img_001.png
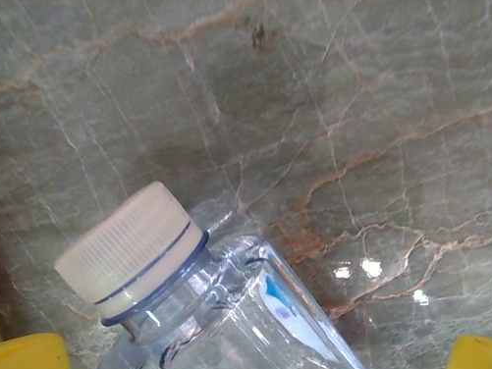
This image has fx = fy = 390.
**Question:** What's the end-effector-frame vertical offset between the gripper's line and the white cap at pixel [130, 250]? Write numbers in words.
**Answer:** two centimetres up

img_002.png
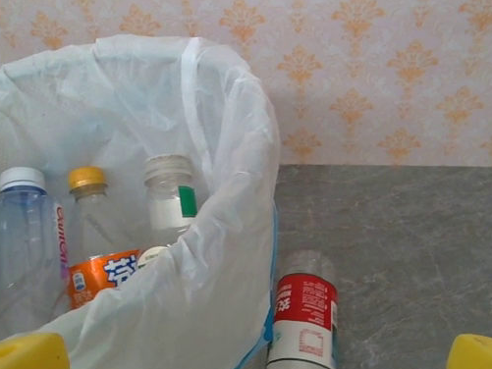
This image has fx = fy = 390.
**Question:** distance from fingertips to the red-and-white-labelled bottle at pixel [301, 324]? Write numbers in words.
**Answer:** twenty-seven centimetres

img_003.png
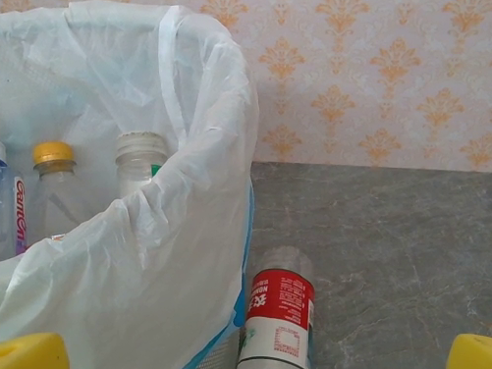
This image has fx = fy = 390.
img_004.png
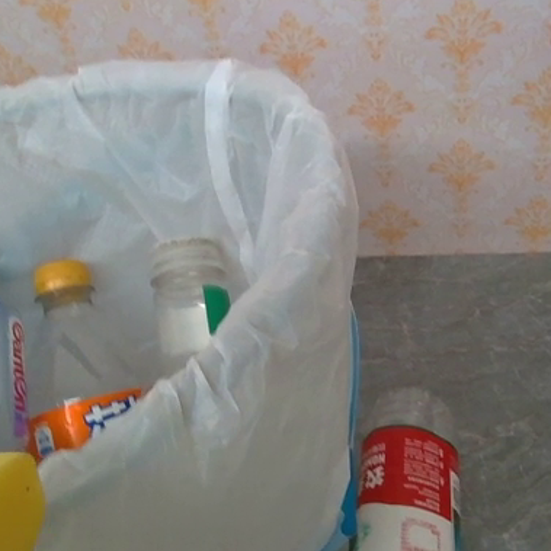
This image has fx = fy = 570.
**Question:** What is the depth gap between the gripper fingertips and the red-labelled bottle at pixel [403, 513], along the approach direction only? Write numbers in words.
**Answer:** fifteen centimetres

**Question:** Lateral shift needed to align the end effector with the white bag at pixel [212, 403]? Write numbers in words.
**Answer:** two centimetres to the left

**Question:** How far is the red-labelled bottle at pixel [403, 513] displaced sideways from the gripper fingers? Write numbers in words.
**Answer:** four centimetres to the right

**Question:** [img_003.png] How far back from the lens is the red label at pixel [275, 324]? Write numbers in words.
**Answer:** thirty-three centimetres

